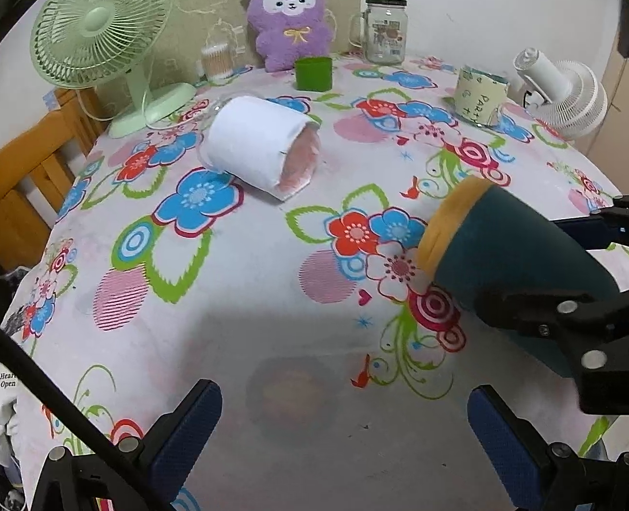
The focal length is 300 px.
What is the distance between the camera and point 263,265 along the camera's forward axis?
18.7cm

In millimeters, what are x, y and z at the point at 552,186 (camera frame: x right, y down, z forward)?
(237, -81, 224)

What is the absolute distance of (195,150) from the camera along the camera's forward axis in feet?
0.980

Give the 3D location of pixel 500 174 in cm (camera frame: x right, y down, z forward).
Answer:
(17.3, -8.4, 23.4)

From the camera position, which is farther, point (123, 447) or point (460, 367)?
point (460, 367)

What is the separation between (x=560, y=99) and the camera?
1.650ft

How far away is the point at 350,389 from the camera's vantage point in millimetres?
134

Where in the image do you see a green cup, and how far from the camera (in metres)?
(314, 73), 0.347 metres

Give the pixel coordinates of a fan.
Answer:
(100, 25)

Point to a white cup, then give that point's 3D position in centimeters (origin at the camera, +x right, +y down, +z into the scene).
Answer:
(263,148), at (-3.4, -7.2, 18.6)

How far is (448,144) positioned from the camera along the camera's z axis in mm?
266

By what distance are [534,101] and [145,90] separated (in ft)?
2.913

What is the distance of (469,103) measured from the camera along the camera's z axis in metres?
0.281

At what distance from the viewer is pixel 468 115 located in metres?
0.292

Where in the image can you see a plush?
[290,20]

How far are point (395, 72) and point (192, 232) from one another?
0.434 metres

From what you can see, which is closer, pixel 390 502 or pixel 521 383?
pixel 390 502

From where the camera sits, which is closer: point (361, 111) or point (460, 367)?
point (460, 367)

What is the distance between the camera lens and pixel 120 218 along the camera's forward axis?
0.244 meters

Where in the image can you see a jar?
(386, 30)

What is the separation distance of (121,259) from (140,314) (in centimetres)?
6.6

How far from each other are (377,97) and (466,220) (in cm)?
30.0
